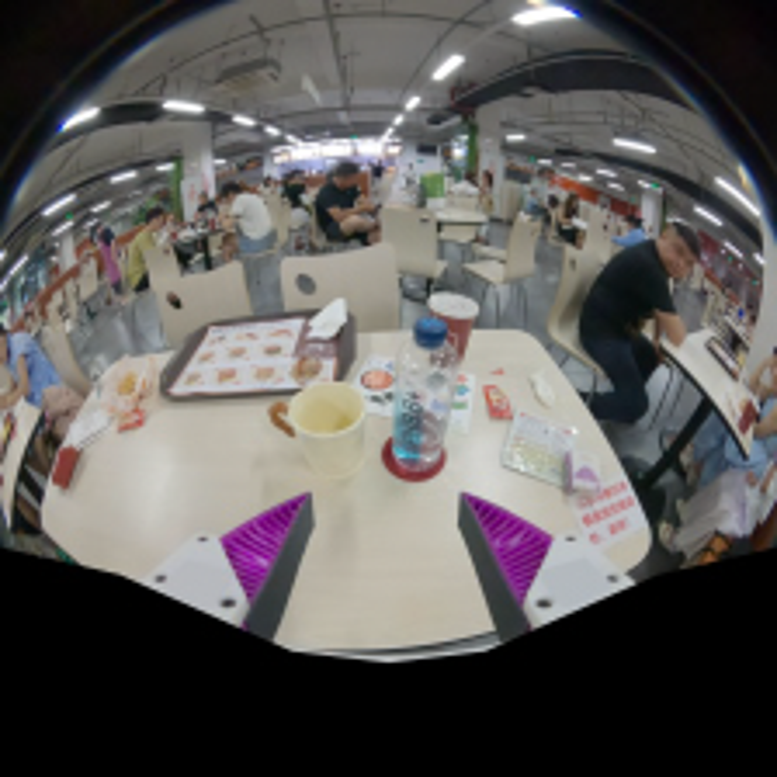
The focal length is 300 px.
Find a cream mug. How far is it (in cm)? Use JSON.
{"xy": [327, 417], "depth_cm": 40.5}
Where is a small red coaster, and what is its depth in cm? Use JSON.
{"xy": [393, 466], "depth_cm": 40.4}
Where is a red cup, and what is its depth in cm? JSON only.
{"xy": [456, 310], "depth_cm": 50.3}
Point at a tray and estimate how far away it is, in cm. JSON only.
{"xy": [345, 345], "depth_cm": 57.5}
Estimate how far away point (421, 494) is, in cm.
37.2
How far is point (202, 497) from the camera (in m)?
0.34
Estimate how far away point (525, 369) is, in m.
0.58
